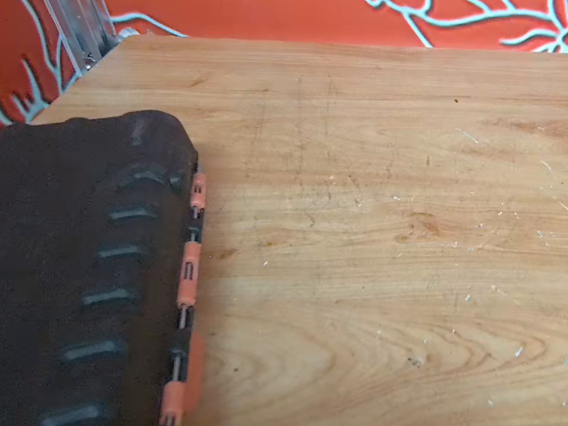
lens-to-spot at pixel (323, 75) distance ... 0.411 m
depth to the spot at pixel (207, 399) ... 0.211 m
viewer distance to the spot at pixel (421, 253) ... 0.244 m
